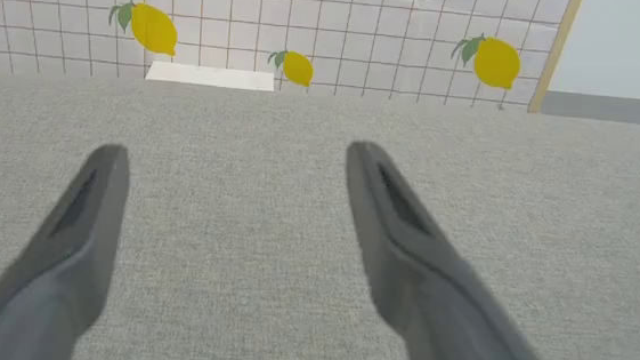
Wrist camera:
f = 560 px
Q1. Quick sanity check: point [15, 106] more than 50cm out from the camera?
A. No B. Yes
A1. A

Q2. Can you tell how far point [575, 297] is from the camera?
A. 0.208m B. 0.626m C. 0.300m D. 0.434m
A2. C

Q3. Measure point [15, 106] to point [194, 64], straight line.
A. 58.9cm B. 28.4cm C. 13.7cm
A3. A

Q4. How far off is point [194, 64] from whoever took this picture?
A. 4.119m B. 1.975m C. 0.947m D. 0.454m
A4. C

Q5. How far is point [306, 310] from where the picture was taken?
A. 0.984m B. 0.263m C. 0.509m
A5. B

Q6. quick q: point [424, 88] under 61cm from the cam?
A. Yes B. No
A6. B

